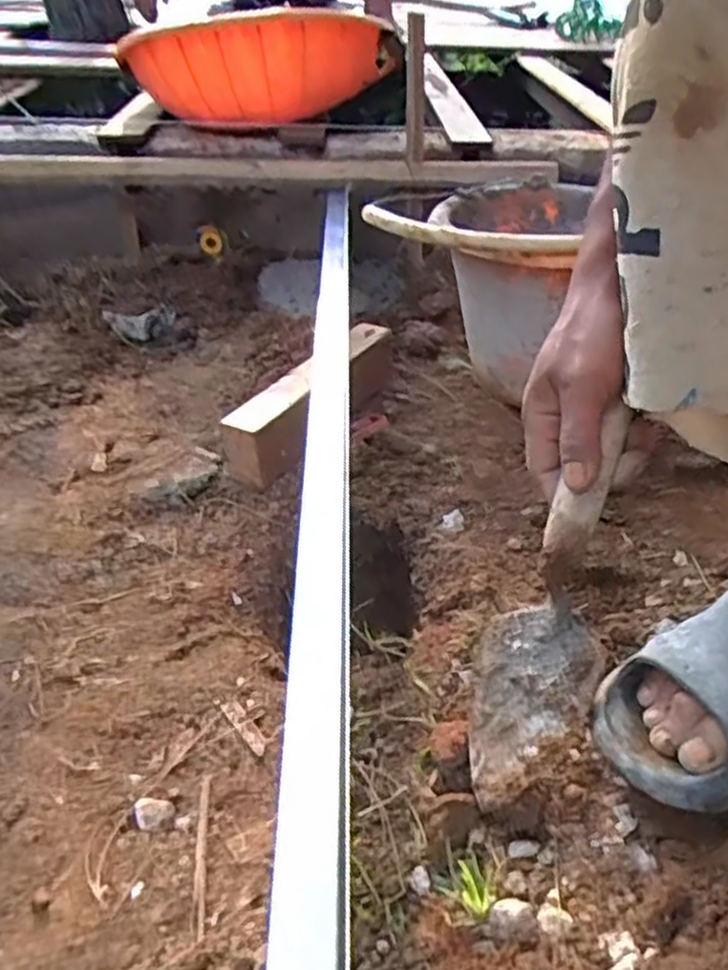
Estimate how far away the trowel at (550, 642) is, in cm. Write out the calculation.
Endpoints: (622, 402), (488, 812)
Real span ≈ 26.7 cm
Span in the image = √((622 − 488)² + (812 − 402)²) = 431 px
Focal length ≈ 750 px
Depth = focal length × real span ÷ span in the image = 750 × 26.7 ÷ 431 = 46.5 cm
